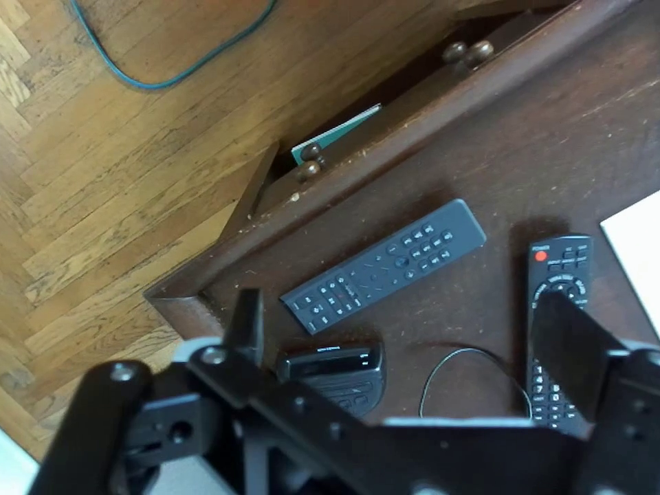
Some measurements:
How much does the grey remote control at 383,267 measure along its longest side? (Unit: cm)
17.1 centimetres
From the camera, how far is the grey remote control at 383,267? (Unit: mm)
413 millimetres
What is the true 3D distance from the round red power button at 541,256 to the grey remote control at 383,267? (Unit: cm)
12.4 centimetres
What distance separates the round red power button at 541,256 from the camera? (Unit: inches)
15.7 inches
